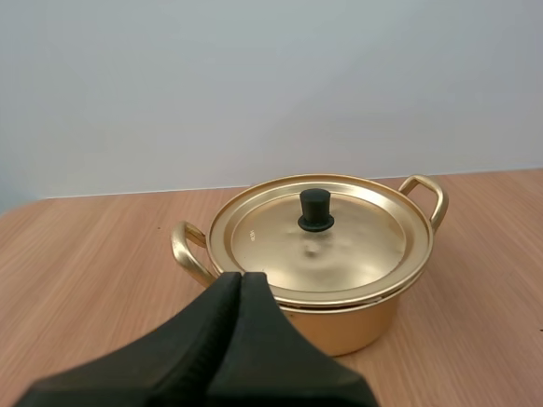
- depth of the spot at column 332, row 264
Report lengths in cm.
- About 24.0 cm from the camera.
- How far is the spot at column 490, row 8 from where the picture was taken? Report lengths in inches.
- Its depth is about 15.5 in.
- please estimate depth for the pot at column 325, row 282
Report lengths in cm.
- Around 22.8 cm.
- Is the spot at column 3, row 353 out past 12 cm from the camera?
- yes
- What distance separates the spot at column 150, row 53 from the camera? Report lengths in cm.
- Its depth is about 41.6 cm.
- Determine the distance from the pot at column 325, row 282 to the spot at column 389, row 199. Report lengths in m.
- Around 0.113 m.
